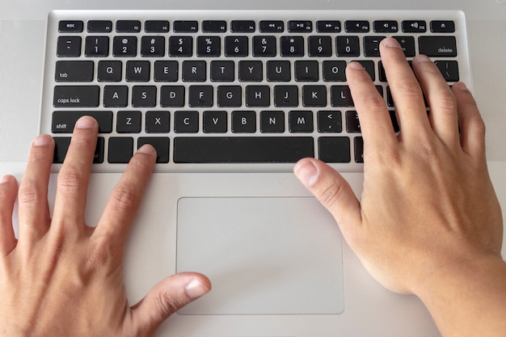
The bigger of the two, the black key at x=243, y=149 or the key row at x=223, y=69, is the key row.
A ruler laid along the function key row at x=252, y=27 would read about 27.1 cm.
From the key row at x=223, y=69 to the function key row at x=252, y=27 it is 3.8 cm.
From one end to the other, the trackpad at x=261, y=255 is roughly 10.7 cm.
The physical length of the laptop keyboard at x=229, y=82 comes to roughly 28.5 cm.
